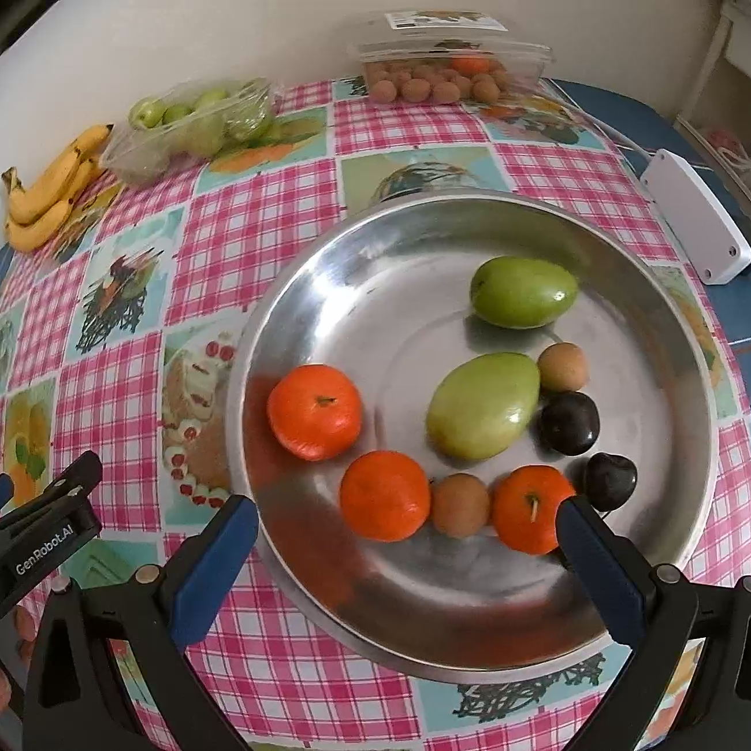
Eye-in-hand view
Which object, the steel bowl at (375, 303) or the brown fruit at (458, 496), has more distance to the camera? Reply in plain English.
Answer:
Of the pair the steel bowl at (375, 303) and the brown fruit at (458, 496), the one farther out is the steel bowl.
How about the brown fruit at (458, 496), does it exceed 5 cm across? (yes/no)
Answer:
no
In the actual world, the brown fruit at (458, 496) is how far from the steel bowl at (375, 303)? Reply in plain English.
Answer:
The straight-line distance between the brown fruit at (458, 496) and the steel bowl at (375, 303) is 10.3 cm.
